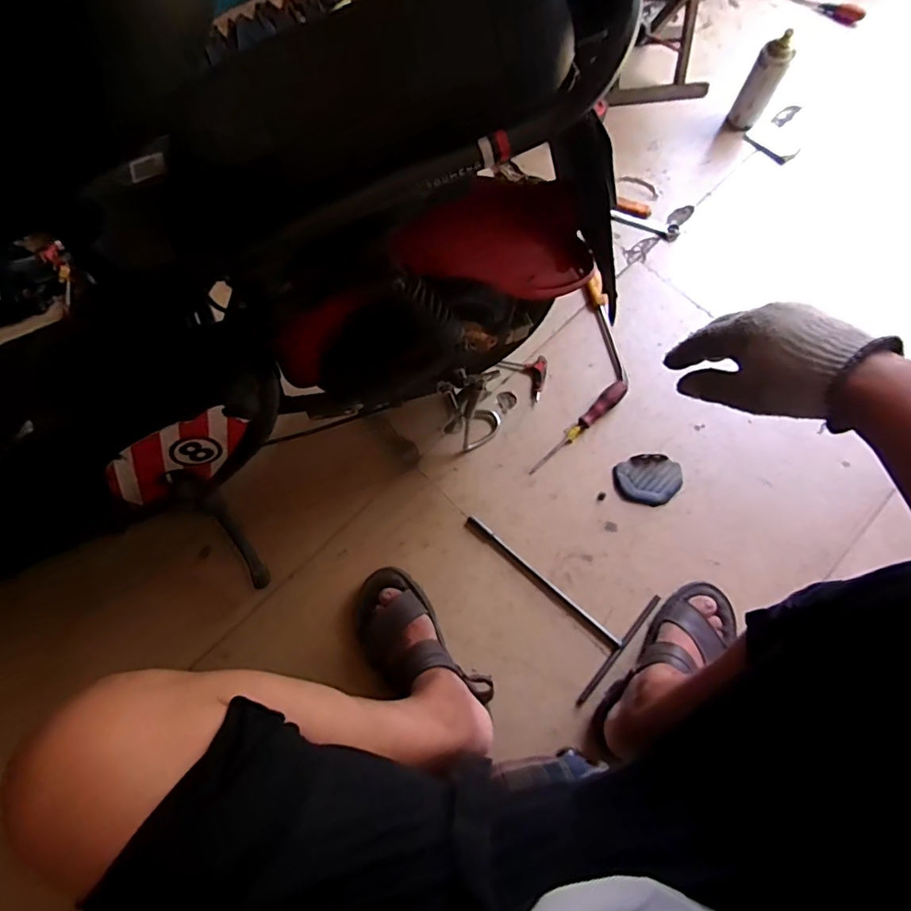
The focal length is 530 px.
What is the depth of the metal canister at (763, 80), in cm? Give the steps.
Opposite edges: (791, 28), (737, 131)
Actual size ~ 23.2 cm
Size in pixels = sqrt((791 - 737)**2 + (131 - 28)**2) = 116 px
Distance from the camera = focal length * actual size / size in pixels = 530 * 23.2 / 116 = 106.0 cm
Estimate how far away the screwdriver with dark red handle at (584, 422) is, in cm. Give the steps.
Opposite edges: (532, 475), (626, 381)
Actual size ~ 22.4 cm
Size in pixels = sqrt((626 - 532)**2 + (475 - 381)**2) = 133 px
Distance from the camera = focal length * actual size / size in pixels = 530 * 22.4 / 133 = 89.3 cm
